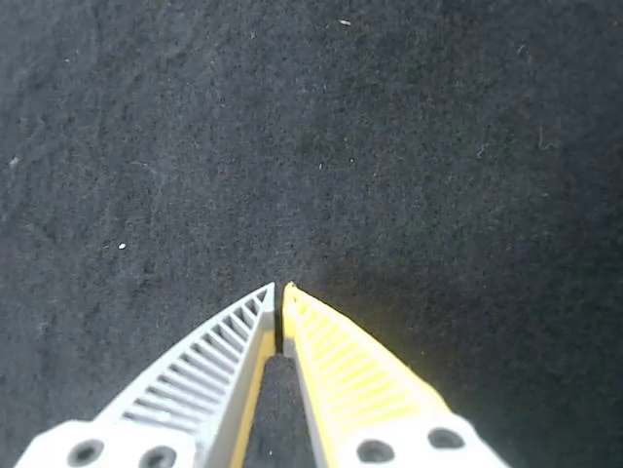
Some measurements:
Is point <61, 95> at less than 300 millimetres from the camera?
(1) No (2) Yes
(2)
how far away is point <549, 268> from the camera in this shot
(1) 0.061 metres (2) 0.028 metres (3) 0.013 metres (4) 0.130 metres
(4)
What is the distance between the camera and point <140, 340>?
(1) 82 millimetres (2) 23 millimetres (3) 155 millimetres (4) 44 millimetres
(3)
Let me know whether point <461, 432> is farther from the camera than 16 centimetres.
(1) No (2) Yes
(1)
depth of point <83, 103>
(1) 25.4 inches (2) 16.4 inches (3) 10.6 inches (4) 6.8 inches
(4)
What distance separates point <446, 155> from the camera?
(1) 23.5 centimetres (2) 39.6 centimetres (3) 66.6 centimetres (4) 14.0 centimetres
(4)
